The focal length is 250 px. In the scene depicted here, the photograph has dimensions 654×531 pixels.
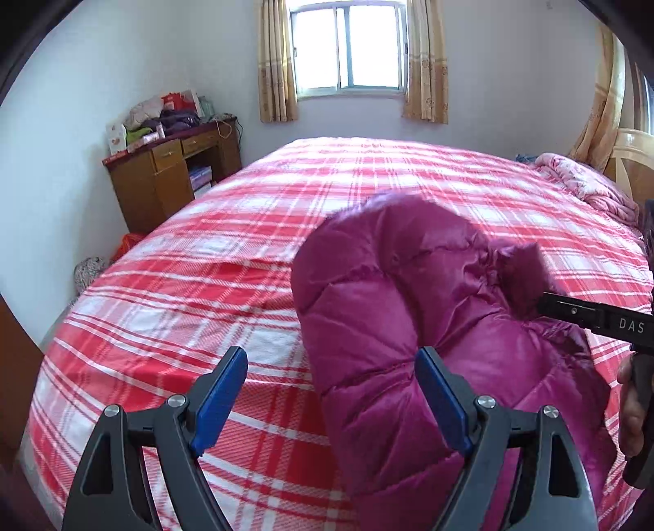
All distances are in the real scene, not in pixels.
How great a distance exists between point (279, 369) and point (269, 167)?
2.385 ft

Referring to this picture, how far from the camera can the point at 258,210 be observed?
18.12 inches

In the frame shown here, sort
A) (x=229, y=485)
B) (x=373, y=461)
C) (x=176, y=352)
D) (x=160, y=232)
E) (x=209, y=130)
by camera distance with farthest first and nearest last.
(x=209, y=130) → (x=160, y=232) → (x=176, y=352) → (x=229, y=485) → (x=373, y=461)

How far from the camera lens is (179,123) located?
50.55 inches

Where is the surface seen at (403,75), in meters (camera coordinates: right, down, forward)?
(0.606, -1.682, 1.469)

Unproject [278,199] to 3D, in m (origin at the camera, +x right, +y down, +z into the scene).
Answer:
(-0.107, -0.175, 0.507)

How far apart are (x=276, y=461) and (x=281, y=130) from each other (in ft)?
7.73

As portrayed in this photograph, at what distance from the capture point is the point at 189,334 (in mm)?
225

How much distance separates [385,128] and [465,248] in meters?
2.06

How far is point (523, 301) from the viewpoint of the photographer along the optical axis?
0.16 metres

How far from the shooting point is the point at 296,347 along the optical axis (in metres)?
0.22

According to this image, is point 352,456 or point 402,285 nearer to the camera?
point 352,456

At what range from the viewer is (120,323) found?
22.8 centimetres

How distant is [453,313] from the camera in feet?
0.47

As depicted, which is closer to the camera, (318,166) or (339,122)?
(318,166)

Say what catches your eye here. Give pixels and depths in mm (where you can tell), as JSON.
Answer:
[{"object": "curtained window", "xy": [350, 49]}, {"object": "wooden tabletop", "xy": [154, 145], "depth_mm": 1086}, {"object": "pink crumpled quilt", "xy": [589, 184]}, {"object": "bed", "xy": [204, 286], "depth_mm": 284}]

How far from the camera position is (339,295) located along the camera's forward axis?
15.7 centimetres

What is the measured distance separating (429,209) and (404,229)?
3.4cm
